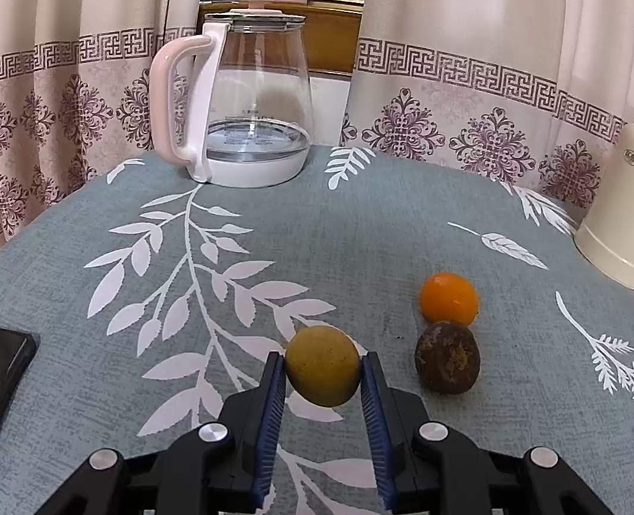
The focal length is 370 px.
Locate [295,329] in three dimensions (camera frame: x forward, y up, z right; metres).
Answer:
(0.217, -0.043, -0.013)

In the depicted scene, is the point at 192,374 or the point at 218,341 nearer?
the point at 192,374

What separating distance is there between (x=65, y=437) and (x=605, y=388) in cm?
33.9

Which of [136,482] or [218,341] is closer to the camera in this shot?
[136,482]

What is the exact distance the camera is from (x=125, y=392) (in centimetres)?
16.1

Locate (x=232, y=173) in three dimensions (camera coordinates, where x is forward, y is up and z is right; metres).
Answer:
(0.370, 0.088, -0.088)

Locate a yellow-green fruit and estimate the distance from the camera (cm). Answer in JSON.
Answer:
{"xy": [322, 373], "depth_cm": 11.2}

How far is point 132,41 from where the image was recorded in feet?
1.474

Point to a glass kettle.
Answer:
(248, 91)

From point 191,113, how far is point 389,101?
29.3cm

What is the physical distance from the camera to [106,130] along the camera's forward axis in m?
0.530

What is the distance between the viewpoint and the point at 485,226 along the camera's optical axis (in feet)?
1.202

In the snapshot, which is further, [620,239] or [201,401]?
[620,239]

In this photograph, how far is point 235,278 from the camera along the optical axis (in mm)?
249

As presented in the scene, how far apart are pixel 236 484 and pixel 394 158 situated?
19.37 inches

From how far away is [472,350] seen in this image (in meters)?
0.192

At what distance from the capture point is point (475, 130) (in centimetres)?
52.3

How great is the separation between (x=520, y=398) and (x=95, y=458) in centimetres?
21.9

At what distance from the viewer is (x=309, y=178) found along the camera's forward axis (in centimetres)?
41.5

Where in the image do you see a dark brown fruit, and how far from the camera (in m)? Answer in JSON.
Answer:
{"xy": [444, 357], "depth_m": 0.185}
